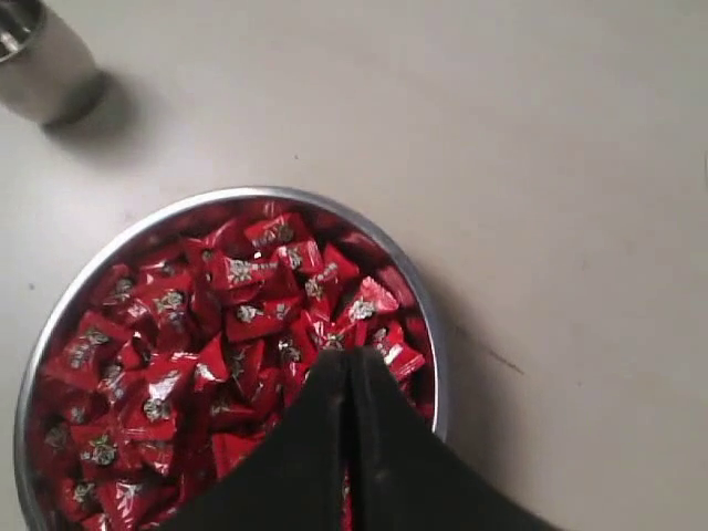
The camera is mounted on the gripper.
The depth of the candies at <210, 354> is 278 mm.
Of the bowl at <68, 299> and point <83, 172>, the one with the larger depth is point <83, 172>.
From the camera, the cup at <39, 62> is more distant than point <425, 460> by 292 mm.
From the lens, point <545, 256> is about 316 mm away.
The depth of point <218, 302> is 298 mm.
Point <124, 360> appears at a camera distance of 296 mm.
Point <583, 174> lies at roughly 333 mm from the camera.
